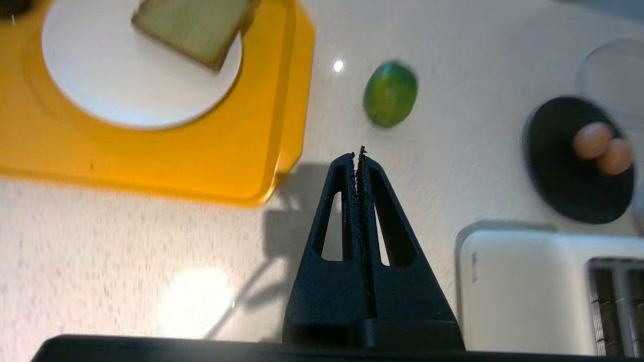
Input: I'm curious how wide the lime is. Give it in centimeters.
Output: Close to 6.0 cm.
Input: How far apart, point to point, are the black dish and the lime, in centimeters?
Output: The distance is about 29.2 cm.
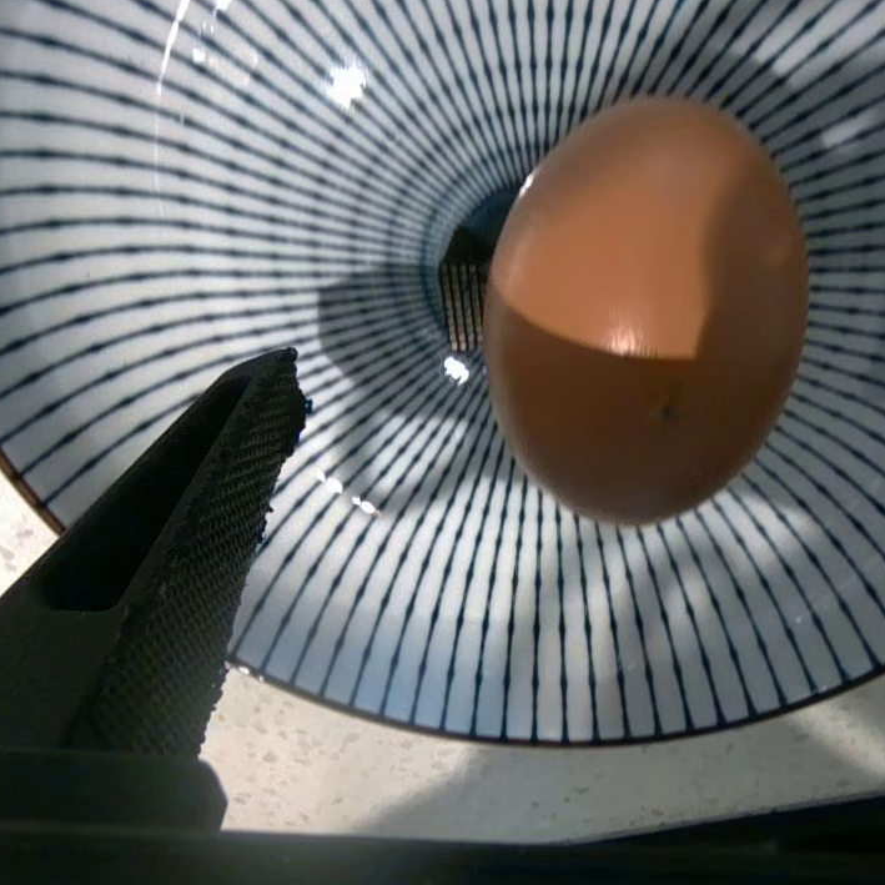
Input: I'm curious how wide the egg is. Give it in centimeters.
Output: Close to 3.9 cm.
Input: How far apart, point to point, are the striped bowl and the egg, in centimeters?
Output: The distance is about 8.3 cm.
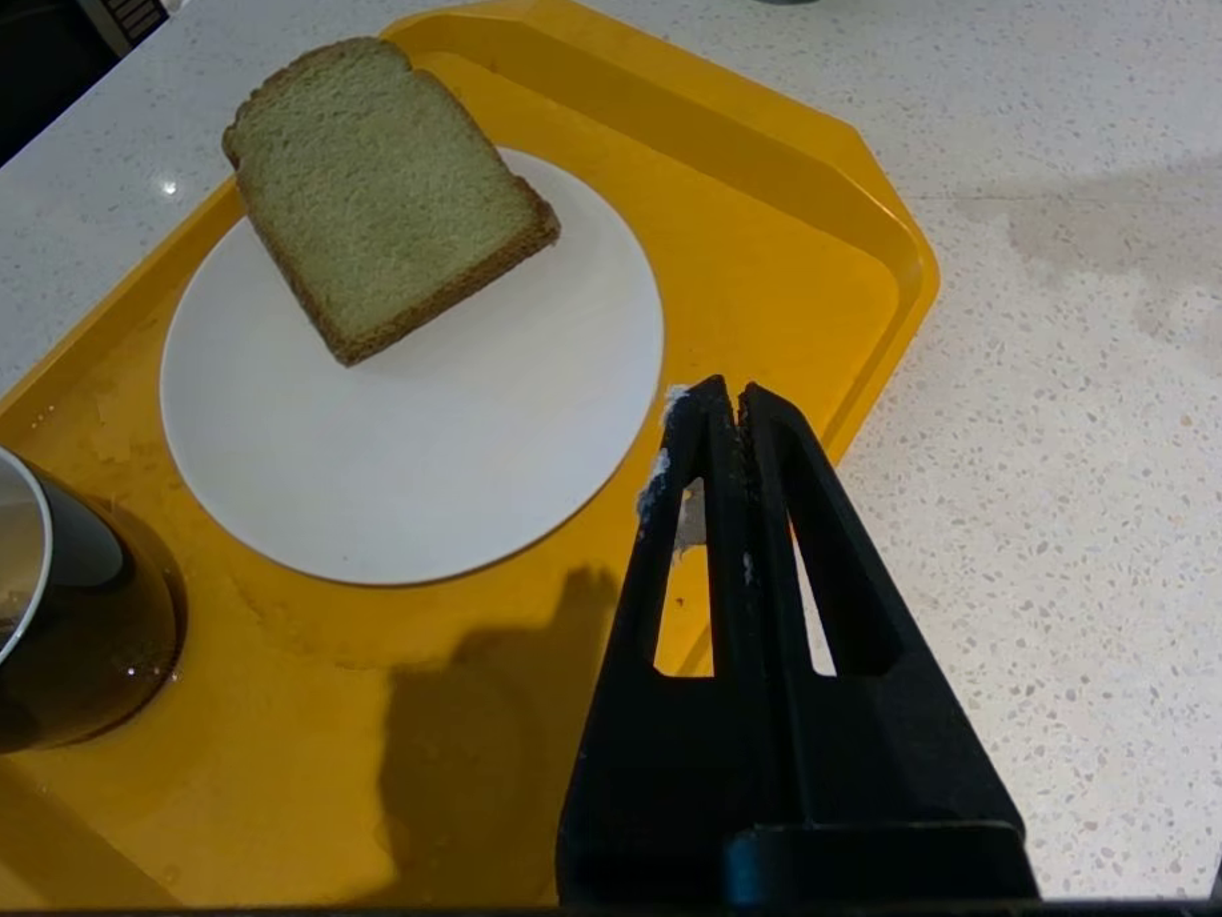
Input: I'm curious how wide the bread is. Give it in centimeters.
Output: Close to 10.1 cm.
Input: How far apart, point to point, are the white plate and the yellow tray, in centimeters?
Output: The distance is about 17.7 cm.
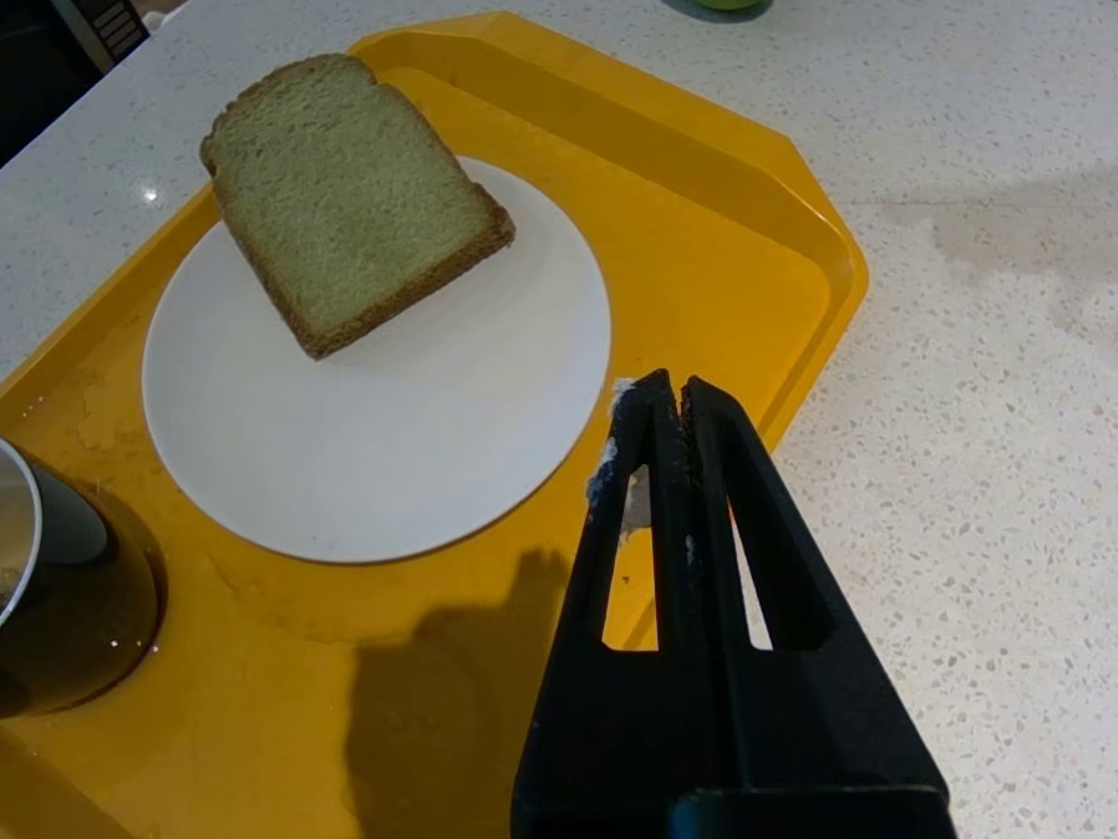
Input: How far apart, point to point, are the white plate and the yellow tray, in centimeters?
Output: The distance is about 18.3 cm.
